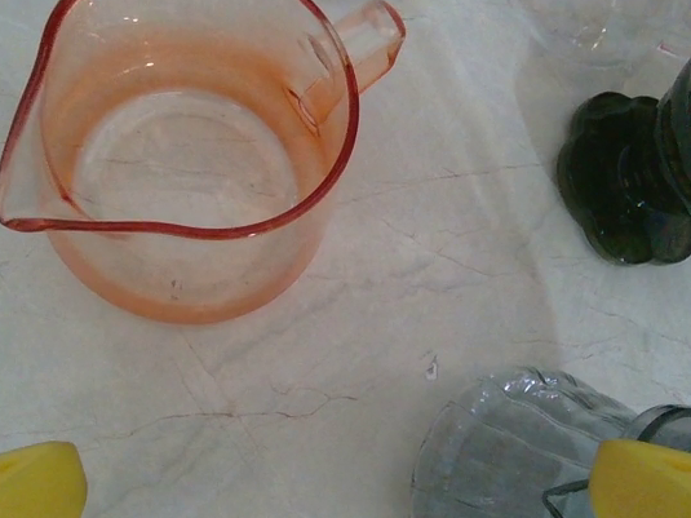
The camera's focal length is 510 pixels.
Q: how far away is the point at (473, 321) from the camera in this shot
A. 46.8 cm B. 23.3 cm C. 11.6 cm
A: B
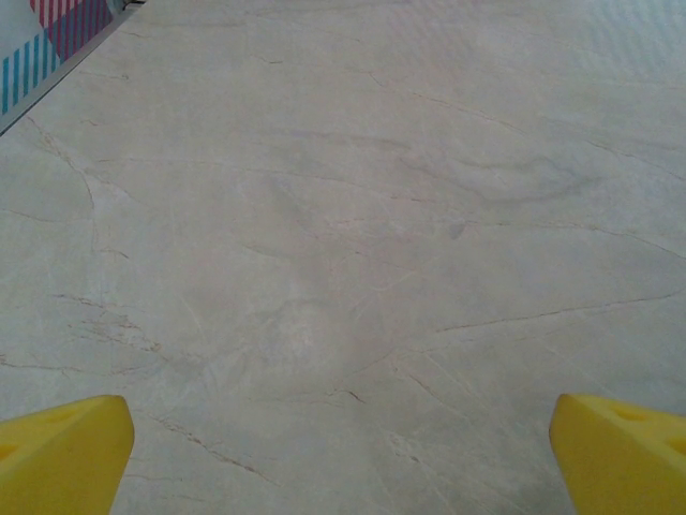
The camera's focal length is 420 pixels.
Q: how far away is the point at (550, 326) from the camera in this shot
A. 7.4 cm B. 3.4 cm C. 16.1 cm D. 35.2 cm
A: C
